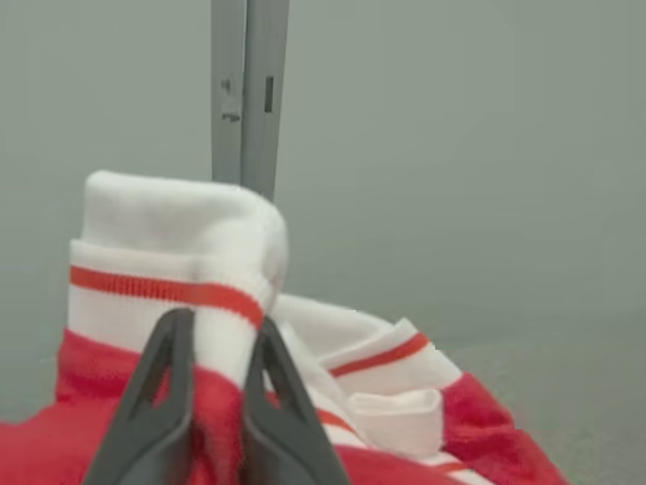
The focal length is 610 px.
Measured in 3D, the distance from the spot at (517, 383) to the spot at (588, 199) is 40.8cm.
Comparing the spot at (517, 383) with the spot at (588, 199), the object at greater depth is the spot at (588, 199).
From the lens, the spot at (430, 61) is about 54.4cm away.
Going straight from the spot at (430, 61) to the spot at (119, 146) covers 26.9cm.
